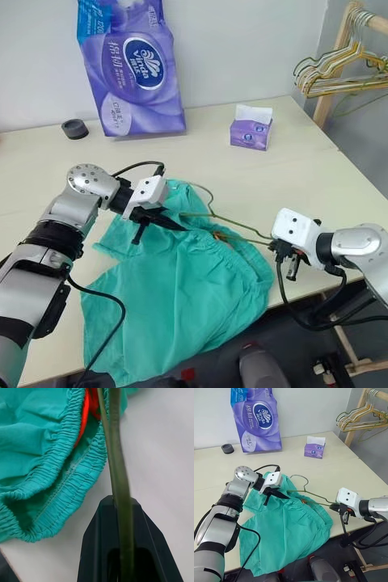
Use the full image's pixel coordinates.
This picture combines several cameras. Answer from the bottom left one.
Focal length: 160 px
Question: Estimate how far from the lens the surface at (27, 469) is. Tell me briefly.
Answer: About 11.1 centimeters from the camera.

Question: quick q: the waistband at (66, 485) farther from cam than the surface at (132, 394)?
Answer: No.

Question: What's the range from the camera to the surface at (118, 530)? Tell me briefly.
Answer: About 6.3 centimeters.

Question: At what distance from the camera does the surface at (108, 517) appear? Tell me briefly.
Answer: It's about 6.8 centimeters away.

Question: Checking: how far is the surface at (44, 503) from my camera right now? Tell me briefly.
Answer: 10.3 centimeters or so.

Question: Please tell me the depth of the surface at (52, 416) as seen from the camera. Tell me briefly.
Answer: I'd say 11.6 centimeters.

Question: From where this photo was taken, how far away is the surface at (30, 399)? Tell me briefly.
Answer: About 12.4 centimeters from the camera.

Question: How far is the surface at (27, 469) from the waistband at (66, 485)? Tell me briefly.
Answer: Just about 3.2 centimeters.

